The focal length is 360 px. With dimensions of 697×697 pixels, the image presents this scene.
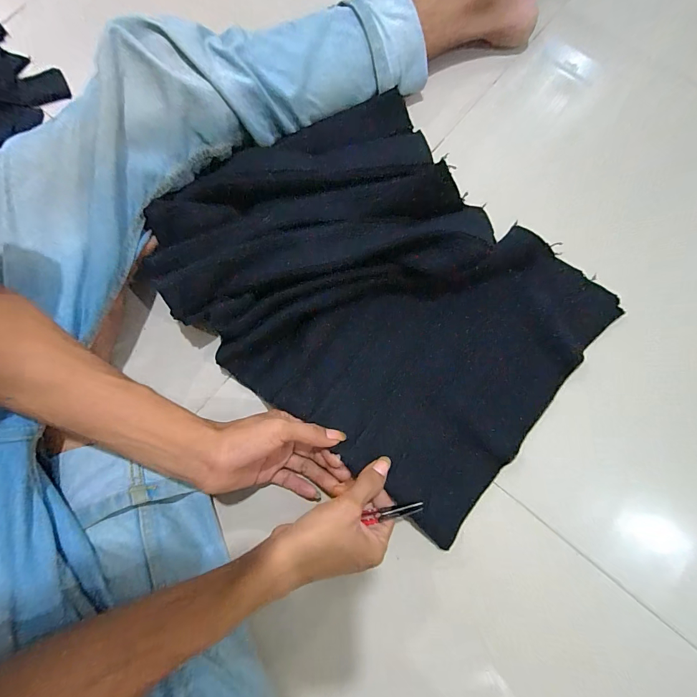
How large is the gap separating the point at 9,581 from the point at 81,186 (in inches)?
13.43

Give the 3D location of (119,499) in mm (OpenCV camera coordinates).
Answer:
(-206, 135, 322)

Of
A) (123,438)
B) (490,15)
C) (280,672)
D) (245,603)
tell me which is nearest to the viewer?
(245,603)

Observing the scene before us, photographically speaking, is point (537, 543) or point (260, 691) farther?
point (537, 543)

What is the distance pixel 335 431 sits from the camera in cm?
35.2

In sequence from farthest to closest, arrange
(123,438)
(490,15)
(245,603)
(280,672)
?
(490,15) > (280,672) > (123,438) > (245,603)

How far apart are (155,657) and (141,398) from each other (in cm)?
18.0

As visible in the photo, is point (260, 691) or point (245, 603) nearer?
point (245, 603)

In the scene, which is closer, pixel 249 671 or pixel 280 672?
pixel 249 671

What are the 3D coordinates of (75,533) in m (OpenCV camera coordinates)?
(-0.236, 0.160, 0.311)

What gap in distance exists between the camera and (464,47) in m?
0.495

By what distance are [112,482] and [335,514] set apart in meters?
0.210

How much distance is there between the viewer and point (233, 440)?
303 mm

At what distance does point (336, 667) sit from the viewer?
1.133 ft

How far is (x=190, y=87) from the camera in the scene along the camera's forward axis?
0.340 m

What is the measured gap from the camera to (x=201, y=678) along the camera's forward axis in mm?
282

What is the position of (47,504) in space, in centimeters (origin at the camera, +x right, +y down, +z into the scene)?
(-25.8, 13.4, 30.7)

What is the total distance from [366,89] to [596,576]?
0.602 meters

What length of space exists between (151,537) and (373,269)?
0.332m

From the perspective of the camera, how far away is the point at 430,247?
38.3 cm

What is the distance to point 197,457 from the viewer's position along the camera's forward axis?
11.54 inches

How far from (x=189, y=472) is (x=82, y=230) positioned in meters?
0.251

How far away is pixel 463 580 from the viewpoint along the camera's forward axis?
0.361 metres
